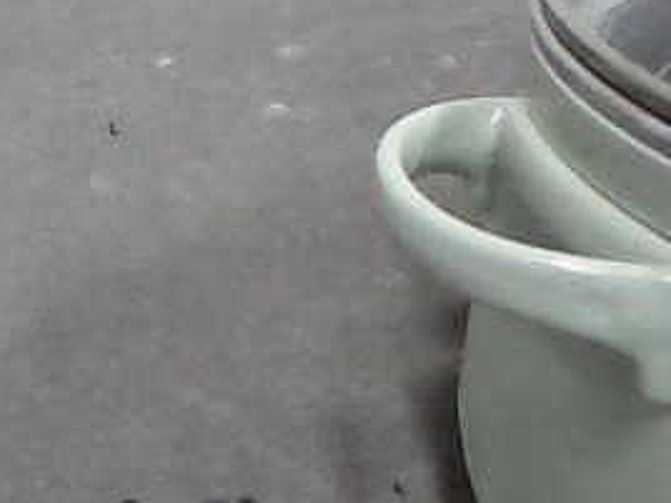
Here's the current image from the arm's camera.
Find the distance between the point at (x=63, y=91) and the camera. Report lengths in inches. 21.0 inches.
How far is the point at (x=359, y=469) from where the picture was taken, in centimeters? 31.1 centimeters.
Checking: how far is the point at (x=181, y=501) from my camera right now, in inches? 11.7 inches.
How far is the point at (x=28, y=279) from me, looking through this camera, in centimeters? 39.1 centimeters.
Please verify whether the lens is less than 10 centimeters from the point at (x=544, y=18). No.
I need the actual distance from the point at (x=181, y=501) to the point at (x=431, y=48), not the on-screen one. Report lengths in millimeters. 345 millimeters.
